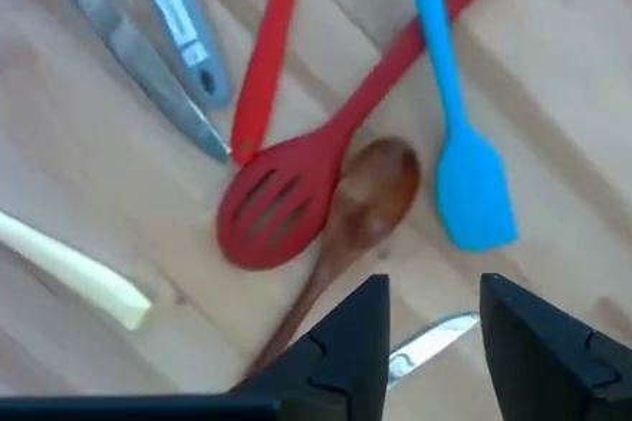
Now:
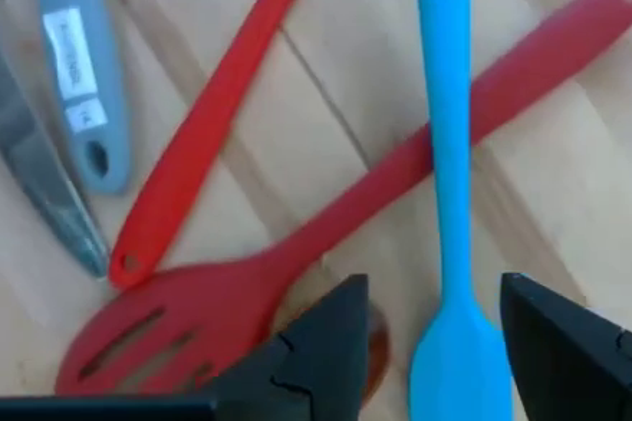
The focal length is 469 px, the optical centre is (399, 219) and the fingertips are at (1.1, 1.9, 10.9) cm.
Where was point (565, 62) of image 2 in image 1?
out of view
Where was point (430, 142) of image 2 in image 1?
[420, 28]
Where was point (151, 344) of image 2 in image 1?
[268, 197]
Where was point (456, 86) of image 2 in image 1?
out of view
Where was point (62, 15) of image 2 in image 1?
out of view
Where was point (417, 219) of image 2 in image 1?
[421, 83]
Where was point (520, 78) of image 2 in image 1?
out of view
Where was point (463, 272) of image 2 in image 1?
[458, 110]
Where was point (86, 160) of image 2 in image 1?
[201, 85]
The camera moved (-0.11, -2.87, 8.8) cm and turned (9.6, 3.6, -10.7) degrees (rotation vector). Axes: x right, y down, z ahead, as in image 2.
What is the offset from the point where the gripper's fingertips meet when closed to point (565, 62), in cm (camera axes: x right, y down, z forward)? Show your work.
Same point in image 1: out of view, so can't triangulate
Estimated depth ≈ 17.0 cm
Right of the camera = (x − centre x) × depth ÷ focal length = (565 − 399) × 17.0 ÷ 469 = 6.0 cm
Down from the camera = (y − centre y) × depth ÷ focal length = (62 − 219) × 17.0 ÷ 469 = -5.7 cm
From the fingertips = (right, down, depth) − fingertips = (6.0, -5.7, 17.0) − (1.1, 1.9, 10.9) = (4.9, -7.6, 6.1) cm
Is that point where the fingertips would close? no
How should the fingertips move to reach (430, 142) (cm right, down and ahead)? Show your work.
Same point in image 1: (420, 28)
Lens distortion: small, but the point shifts too little to triangulate reliably
Estimated depth ≈ 17.1 cm
Right of the camera = (x − centre x) × depth ÷ focal length = (430 − 399) × 17.1 ÷ 469 = 1.1 cm
Down from the camera = (y − centre y) × depth ÷ focal length = (142 − 219) × 17.1 ÷ 469 = -2.8 cm
From the fingertips = (right, down, depth) − fingertips = (1.1, -2.8, 17.1) − (1.1, 1.9, 10.9) = (0.0, -4.7, 6.2) cm
Is that point where the fingertips would close? no
